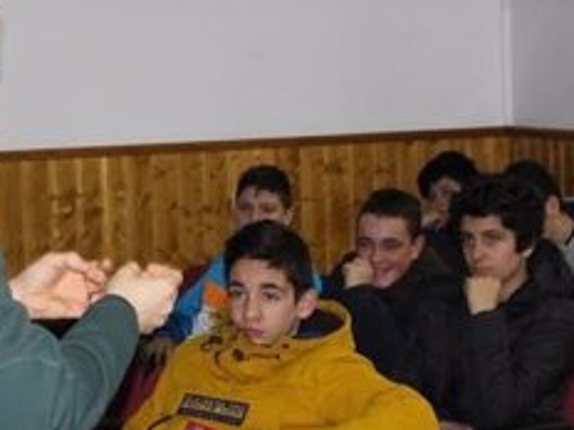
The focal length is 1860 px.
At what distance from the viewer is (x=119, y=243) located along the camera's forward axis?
25.0 feet

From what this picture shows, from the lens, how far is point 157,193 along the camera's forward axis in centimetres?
765

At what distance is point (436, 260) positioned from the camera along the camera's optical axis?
561cm

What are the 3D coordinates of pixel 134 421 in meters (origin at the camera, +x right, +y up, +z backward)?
(-0.36, -0.49, -4.43)

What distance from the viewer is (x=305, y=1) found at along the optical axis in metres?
7.88

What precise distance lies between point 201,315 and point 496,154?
2.75 meters

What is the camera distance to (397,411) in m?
4.09

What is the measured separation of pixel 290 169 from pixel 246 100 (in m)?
0.35

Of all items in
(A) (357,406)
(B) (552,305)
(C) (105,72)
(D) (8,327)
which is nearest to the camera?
(D) (8,327)

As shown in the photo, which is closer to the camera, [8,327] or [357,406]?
[8,327]

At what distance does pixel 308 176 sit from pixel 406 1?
881mm

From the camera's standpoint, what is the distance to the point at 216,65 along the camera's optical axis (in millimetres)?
7758

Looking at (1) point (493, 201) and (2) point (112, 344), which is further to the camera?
(1) point (493, 201)

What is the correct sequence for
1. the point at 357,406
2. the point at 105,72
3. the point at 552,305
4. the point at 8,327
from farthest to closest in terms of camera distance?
the point at 105,72 > the point at 552,305 > the point at 357,406 > the point at 8,327

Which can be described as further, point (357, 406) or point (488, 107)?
point (488, 107)

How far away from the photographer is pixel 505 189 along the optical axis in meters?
5.14

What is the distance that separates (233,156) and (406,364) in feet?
9.20

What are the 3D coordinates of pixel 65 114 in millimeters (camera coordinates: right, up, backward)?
(-897, 405, -7536)

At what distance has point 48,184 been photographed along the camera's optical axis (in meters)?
7.49

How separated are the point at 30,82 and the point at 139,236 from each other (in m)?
0.77

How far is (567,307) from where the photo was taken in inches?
196

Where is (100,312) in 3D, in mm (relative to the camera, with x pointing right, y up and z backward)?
(-230, -120, -2281)

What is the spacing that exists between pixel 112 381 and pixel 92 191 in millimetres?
5423
